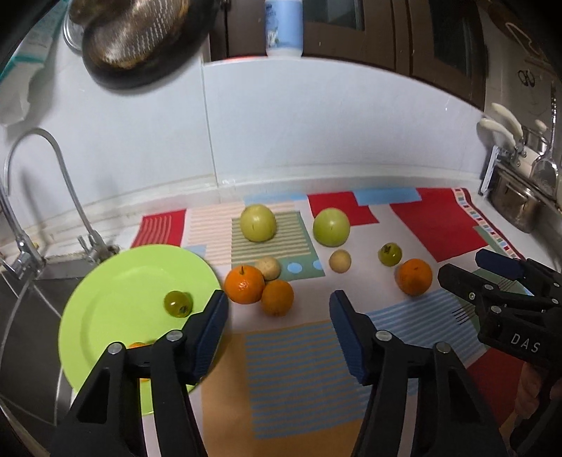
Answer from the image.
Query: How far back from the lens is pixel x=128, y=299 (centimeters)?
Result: Looks like 20.5 centimeters.
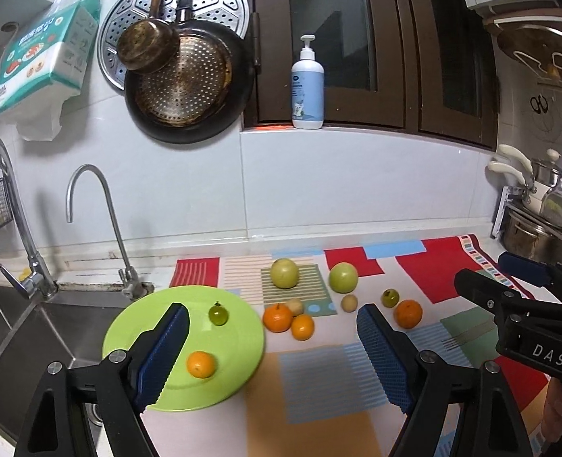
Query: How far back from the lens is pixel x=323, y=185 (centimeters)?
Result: Looks like 46.1 centimeters.
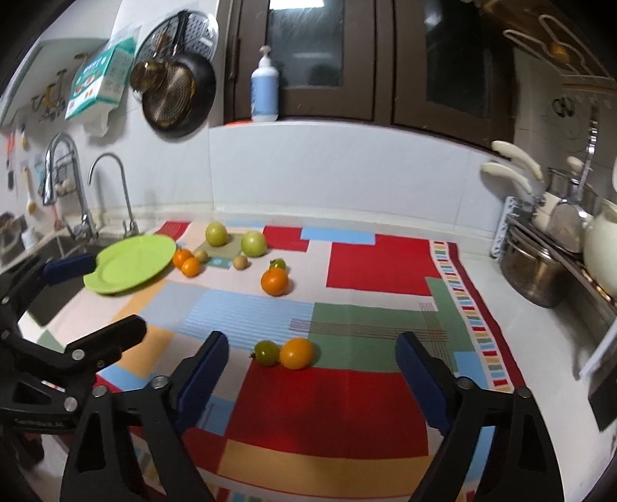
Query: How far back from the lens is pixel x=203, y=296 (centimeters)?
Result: Looks like 33.1 centimeters.
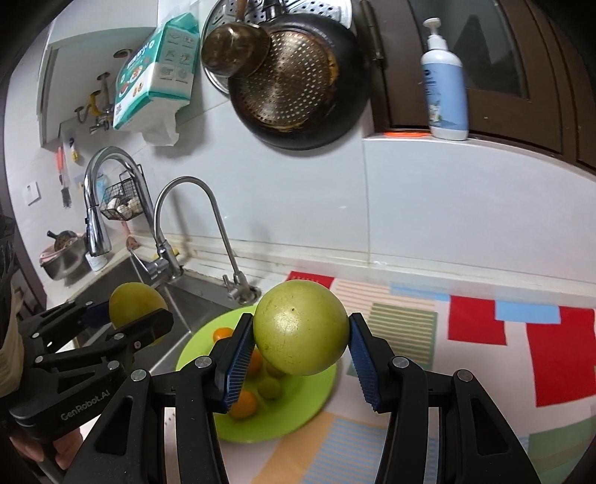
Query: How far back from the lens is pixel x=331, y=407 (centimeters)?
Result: Looks like 21.6 centimeters.
